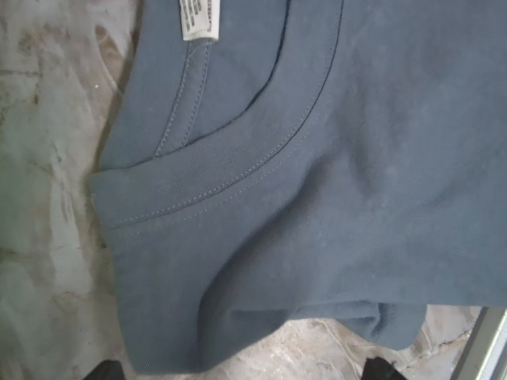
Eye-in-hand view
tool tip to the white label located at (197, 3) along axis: 92 millimeters
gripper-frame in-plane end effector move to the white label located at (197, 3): 22 millimeters to the left, 108 millimeters up
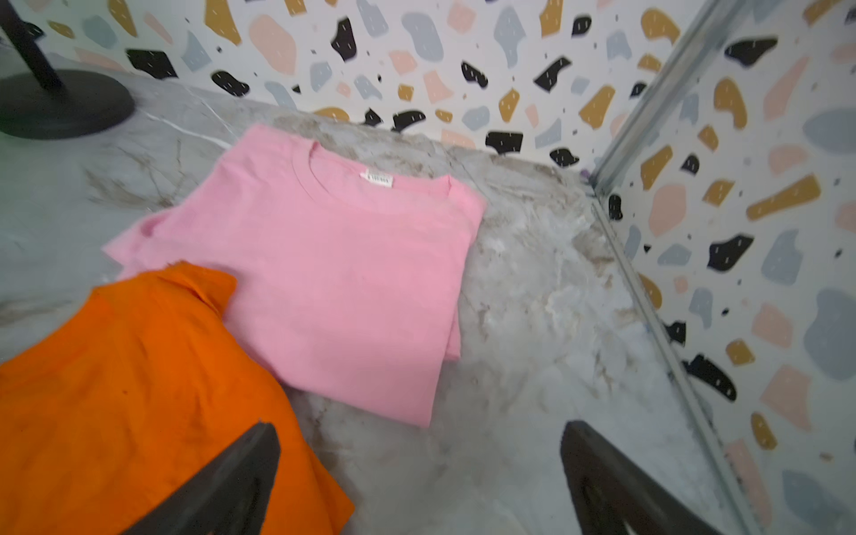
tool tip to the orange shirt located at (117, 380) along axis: 59 millimeters
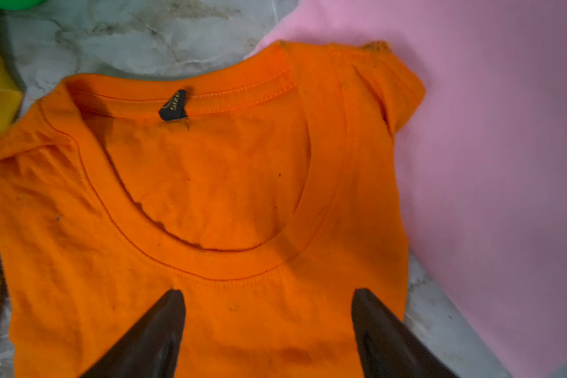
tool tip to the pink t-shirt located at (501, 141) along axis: 63 millimeters
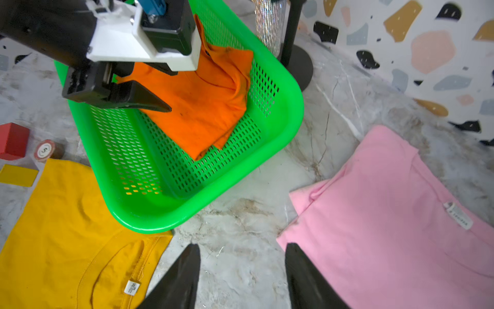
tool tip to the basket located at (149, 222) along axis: 73 millimeters
